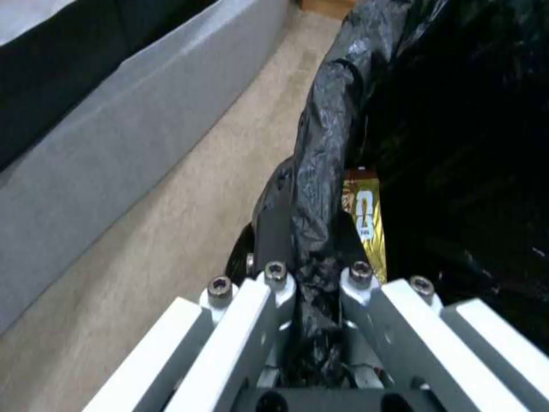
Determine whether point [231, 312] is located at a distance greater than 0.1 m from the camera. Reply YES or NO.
NO
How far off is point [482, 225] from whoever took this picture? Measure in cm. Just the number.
21
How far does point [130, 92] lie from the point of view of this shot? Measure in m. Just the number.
0.42
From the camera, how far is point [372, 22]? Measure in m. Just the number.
0.13
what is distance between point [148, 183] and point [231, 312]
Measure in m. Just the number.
0.51
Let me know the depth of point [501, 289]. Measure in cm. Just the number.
21
